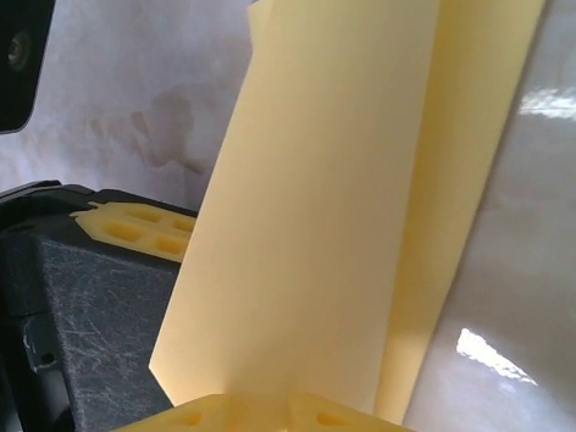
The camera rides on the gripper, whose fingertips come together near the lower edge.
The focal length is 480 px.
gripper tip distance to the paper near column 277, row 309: 2.1 cm
